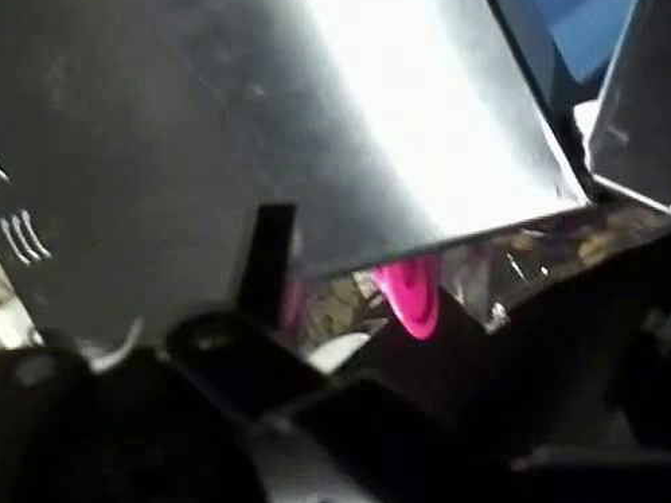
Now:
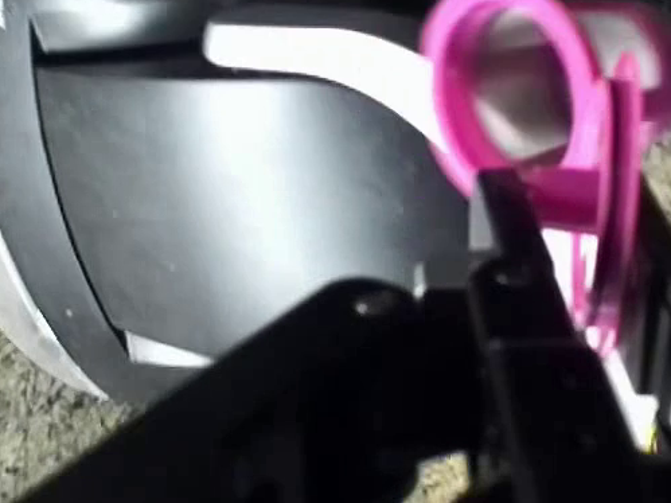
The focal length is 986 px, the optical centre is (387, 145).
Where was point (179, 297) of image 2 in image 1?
out of view
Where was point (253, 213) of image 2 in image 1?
out of view
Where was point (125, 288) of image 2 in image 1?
out of view
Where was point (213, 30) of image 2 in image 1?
out of view
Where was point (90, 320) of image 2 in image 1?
out of view
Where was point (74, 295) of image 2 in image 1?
out of view
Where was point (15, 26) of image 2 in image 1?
out of view
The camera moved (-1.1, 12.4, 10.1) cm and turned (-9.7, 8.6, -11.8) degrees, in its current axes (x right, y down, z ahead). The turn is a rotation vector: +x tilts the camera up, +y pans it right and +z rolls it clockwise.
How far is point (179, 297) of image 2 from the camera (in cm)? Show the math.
Same point in image 1: out of view, so can't triangulate
Estimated depth: about 32.1 cm
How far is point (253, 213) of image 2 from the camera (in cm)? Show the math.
Same point in image 1: out of view, so can't triangulate
Estimated depth: about 28.7 cm
